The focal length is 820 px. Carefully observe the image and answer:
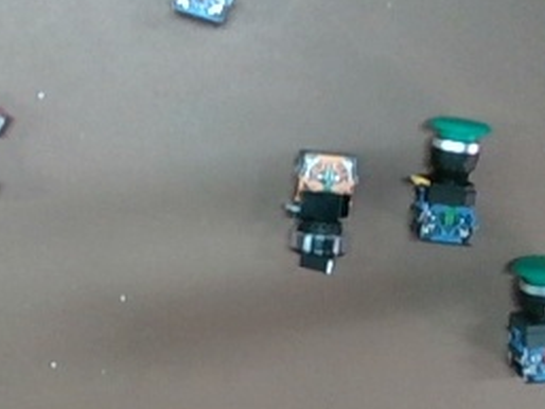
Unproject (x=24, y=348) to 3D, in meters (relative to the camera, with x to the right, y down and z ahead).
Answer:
(-0.170, 0.099, 0.549)

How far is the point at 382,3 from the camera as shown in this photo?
0.532 meters

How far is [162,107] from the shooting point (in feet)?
1.737

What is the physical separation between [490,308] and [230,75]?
0.235 meters

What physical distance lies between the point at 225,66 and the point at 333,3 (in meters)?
0.079

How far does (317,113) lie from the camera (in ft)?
1.771

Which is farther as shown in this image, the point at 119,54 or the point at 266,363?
the point at 266,363

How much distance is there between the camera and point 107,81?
0.523 meters

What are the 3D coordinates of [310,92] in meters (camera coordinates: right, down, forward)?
(0.023, -0.073, 0.537)

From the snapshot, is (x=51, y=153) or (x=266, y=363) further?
(x=266, y=363)

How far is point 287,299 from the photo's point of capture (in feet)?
1.835

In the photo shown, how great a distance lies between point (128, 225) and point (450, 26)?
245 millimetres

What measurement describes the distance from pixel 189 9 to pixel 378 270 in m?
0.212

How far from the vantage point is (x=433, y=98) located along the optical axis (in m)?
0.545

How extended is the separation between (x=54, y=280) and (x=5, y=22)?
0.174m

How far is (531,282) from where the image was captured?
0.549 metres

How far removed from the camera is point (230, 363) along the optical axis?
563 millimetres

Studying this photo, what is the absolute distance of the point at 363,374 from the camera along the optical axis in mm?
573

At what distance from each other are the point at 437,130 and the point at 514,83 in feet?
0.206

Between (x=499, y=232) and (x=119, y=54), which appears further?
(x=499, y=232)

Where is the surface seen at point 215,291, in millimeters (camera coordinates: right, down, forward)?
(-39, 58, 554)
